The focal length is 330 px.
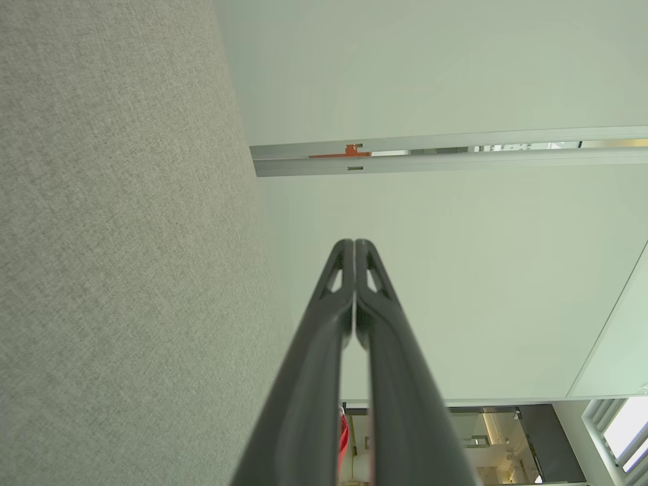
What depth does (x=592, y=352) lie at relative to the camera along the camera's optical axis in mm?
997

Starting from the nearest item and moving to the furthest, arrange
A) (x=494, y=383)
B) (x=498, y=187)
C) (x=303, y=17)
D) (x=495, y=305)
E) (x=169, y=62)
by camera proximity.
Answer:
1. (x=169, y=62)
2. (x=303, y=17)
3. (x=498, y=187)
4. (x=495, y=305)
5. (x=494, y=383)

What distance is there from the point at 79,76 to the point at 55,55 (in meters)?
0.01

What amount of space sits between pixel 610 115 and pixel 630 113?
0.138ft

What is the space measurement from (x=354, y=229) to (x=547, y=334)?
702mm

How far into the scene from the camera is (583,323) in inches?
36.73

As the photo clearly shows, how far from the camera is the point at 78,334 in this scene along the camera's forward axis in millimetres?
169

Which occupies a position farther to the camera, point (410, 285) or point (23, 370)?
point (410, 285)

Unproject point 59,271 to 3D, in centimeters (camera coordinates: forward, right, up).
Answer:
(16.0, -12.5, -1.4)

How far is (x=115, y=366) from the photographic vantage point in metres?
0.19

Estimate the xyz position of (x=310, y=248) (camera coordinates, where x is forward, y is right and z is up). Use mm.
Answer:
(880, -33, -14)

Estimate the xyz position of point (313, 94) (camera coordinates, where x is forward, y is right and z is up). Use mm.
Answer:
(655, -19, 301)

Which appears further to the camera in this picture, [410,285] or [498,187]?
[410,285]

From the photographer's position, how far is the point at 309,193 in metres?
0.79

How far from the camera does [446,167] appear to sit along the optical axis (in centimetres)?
71.2

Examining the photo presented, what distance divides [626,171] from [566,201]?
134 millimetres

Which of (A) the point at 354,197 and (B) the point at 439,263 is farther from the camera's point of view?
(B) the point at 439,263

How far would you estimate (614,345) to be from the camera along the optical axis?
0.96m

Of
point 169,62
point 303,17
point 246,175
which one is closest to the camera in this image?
point 169,62

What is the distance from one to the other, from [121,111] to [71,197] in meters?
0.06

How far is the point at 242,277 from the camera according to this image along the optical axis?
36.3 cm

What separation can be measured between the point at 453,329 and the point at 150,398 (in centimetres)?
94.7

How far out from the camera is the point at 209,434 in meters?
0.29
